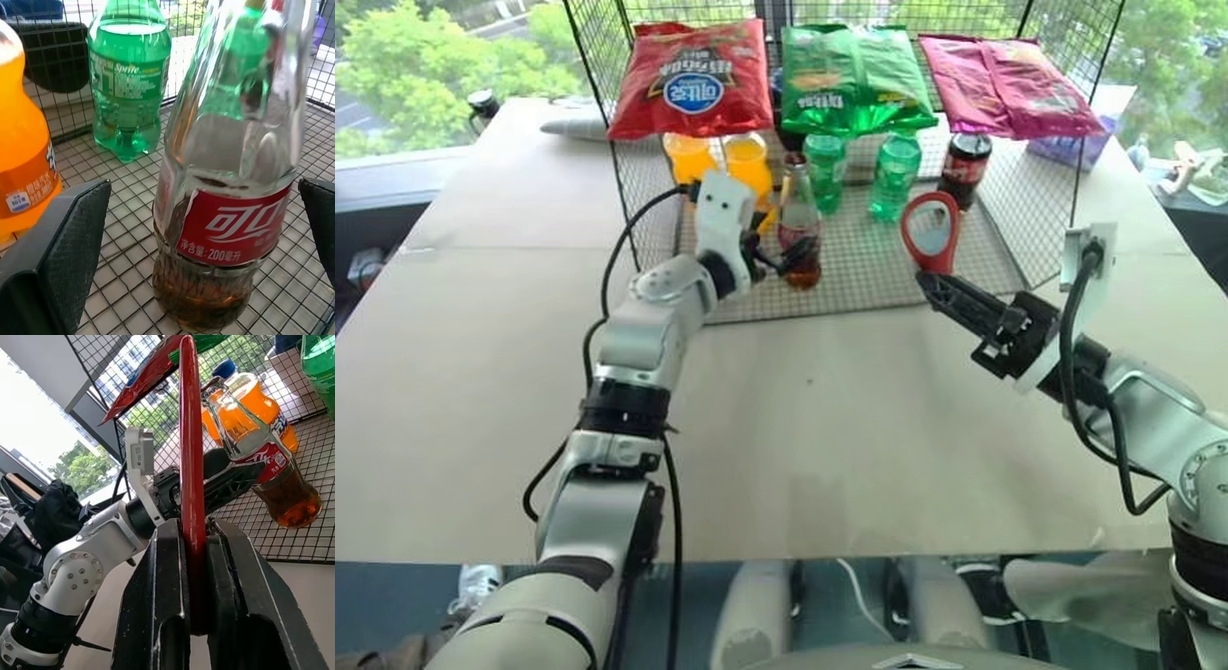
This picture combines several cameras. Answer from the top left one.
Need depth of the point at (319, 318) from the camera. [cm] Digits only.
17.0

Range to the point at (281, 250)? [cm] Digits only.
21.2

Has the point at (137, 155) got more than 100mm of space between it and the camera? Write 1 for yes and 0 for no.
1

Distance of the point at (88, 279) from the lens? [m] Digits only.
0.080

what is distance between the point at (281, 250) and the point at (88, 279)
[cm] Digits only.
17.6

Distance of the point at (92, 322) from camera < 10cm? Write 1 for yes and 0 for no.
0

